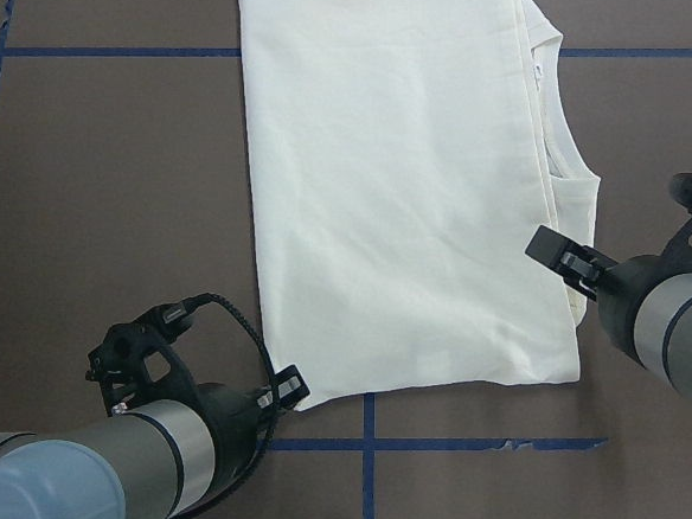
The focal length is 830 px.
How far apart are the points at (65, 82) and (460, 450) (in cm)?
55.4
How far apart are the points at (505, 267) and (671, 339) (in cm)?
31.6
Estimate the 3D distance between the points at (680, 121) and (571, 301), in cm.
23.5
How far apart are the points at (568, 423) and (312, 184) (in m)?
0.333
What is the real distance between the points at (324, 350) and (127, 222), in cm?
23.9
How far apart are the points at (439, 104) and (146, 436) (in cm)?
47.0
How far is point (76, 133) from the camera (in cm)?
85.8
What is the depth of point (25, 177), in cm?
84.2
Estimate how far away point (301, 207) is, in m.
0.825
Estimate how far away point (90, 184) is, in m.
0.841
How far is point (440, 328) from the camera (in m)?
0.771
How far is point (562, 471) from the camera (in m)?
0.753
